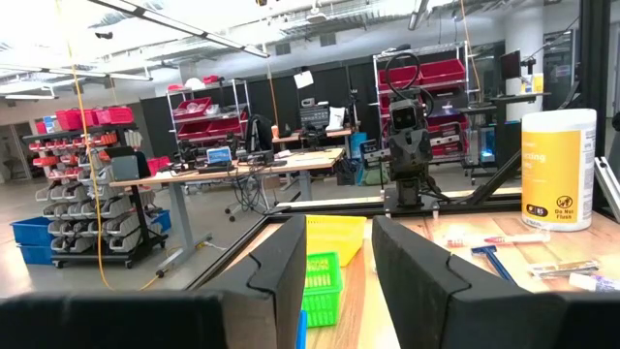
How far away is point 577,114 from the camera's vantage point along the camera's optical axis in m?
0.54

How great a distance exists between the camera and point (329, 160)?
2215mm

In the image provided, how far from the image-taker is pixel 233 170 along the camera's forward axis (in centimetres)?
226.6

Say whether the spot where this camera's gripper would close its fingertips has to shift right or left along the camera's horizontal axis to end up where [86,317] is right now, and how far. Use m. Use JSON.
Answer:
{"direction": "left", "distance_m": 0.036}

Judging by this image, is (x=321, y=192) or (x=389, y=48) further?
(x=389, y=48)

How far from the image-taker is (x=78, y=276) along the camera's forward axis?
2756mm

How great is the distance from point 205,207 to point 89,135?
6.691 feet

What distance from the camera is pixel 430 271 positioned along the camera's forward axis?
0.07 meters

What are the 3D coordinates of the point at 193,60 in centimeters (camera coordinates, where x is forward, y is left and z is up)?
(514.3, 196.5, 192.7)

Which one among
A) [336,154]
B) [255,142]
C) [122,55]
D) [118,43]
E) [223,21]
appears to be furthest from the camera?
[122,55]

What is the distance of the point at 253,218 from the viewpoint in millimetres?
3689

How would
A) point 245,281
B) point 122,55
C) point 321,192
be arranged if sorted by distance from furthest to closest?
point 122,55
point 321,192
point 245,281

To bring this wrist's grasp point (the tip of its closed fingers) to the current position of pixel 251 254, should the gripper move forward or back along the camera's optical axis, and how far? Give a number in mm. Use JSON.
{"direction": "back", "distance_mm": 33}

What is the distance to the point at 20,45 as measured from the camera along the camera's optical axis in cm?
413.6

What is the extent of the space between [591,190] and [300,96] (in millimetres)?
4153

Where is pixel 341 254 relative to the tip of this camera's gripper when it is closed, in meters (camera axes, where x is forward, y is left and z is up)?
(0.446, -0.041, -0.117)

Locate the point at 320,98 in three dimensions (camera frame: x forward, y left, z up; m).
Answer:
(4.431, -0.107, 1.117)

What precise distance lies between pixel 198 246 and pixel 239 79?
2.65m

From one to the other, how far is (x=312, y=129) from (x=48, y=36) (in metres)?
3.70

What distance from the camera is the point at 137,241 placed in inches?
114.89

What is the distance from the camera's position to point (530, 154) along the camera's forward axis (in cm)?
58.1

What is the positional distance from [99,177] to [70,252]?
97.8cm

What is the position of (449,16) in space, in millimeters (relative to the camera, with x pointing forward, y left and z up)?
(4462, -1957, 2303)

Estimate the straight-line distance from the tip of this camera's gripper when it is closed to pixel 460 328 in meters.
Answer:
0.06

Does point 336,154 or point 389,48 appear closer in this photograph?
point 336,154

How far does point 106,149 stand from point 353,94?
2.93 m
